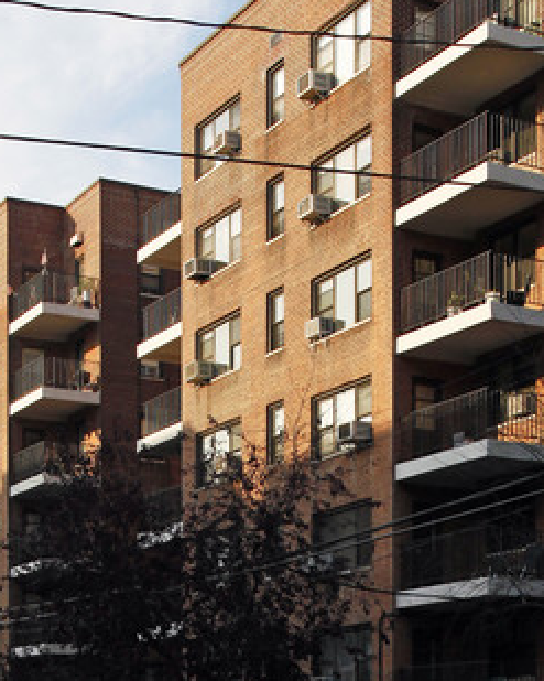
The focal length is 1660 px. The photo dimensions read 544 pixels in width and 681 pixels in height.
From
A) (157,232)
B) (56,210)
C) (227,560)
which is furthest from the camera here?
(56,210)

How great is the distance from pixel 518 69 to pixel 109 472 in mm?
12421

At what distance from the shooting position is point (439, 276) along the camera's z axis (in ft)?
117

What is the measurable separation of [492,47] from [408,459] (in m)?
8.86

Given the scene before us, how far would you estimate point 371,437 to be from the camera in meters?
36.7

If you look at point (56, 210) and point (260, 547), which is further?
point (56, 210)

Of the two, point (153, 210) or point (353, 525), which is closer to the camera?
point (353, 525)

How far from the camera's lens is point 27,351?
5910cm

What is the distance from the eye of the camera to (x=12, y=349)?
193 feet

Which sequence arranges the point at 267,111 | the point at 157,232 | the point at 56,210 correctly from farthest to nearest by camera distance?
the point at 56,210 → the point at 157,232 → the point at 267,111

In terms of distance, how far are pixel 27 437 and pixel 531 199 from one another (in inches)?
1154

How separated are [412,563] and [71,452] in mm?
7635

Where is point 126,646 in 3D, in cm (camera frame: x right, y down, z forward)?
(-279, 588, 3199)

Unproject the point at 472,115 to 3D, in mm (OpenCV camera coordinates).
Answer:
(4542, -5092, 37541)

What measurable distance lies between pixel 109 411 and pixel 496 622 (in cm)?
2786

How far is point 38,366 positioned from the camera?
184ft

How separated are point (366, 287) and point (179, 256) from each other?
15.7 meters

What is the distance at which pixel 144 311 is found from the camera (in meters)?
55.8

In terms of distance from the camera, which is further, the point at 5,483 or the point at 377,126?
the point at 5,483

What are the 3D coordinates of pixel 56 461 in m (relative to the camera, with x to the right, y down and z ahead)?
(-4.64, 2.62, 36.18)

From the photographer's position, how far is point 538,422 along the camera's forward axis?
30.2 meters

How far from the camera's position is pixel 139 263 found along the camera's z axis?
53.4m

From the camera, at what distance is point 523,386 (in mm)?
34261
